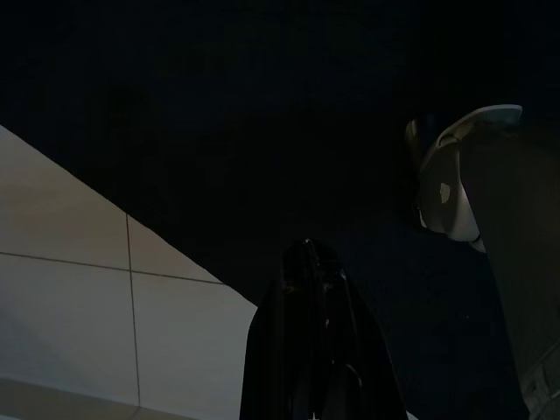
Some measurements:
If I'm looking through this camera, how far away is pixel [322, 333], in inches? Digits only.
2.7
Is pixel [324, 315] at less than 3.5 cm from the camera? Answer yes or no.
no
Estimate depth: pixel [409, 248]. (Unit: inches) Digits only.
22.7
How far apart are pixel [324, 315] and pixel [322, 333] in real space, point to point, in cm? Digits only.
0.4
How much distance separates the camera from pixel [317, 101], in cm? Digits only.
53.0
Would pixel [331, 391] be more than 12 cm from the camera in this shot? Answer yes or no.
no
